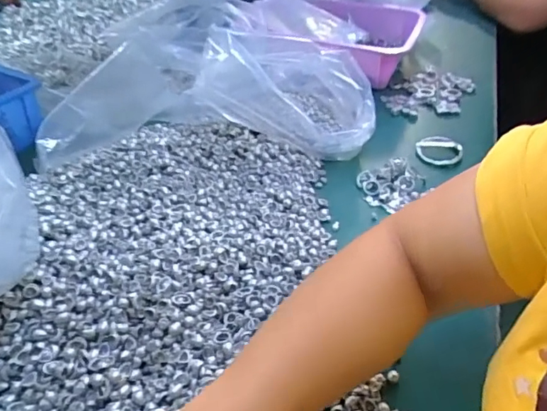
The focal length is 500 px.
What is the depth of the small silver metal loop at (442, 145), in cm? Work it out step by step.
Edge pixels: (415, 151), (463, 151)
True size ≈ 6.5 cm
Apparent size = 463 - 415 = 48 px
Distance from the camera = focal length · true size / apparent size = 500 · 6.5 / 48 = 67.7 cm
